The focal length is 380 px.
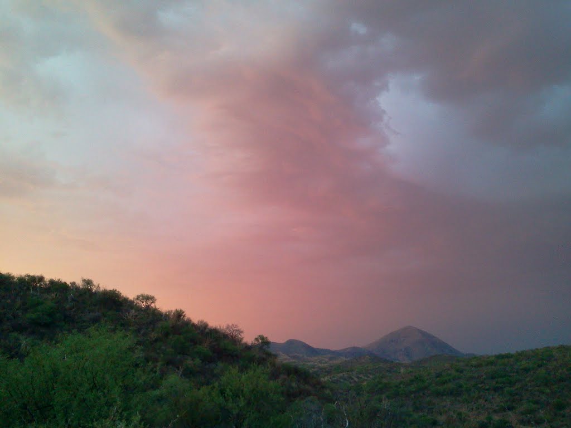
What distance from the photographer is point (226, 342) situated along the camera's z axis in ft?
118

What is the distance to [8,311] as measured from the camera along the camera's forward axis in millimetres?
28531

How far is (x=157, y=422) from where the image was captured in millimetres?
14617

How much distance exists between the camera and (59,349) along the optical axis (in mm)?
13922

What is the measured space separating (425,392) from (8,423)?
113 feet

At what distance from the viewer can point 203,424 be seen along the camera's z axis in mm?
15805

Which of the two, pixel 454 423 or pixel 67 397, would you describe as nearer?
pixel 67 397

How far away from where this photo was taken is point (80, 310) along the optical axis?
107 ft

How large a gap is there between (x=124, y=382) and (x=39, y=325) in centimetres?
1944

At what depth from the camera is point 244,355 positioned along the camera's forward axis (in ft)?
117

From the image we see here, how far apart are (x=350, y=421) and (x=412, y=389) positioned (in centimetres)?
2070

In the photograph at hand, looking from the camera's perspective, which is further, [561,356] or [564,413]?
[561,356]

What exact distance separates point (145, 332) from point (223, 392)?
52.6 ft

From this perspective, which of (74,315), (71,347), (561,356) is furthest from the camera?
(561,356)

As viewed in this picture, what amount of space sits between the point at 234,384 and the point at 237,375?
1349 mm

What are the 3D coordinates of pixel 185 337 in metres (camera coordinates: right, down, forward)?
(-8.73, 10.84, 33.53)

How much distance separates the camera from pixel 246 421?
633 inches

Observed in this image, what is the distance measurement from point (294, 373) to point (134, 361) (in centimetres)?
2465

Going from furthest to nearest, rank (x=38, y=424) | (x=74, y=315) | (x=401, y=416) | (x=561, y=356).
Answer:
(x=561, y=356) → (x=74, y=315) → (x=401, y=416) → (x=38, y=424)

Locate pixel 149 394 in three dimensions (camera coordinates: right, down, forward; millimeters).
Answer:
(-5561, 7380, 15586)

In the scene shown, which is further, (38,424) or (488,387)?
(488,387)

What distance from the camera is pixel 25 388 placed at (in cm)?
1159

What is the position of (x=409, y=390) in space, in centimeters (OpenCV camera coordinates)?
(1194, 1706, 3694)
